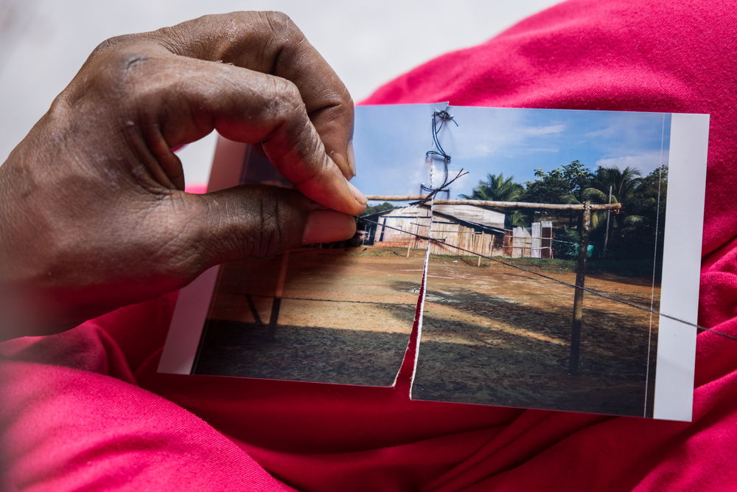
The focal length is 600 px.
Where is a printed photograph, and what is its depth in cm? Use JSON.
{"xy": [545, 260], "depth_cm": 18.3}
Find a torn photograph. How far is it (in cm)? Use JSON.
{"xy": [491, 262], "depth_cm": 18.8}
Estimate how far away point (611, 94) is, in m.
0.200
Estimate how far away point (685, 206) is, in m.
0.180
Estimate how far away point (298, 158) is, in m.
0.176
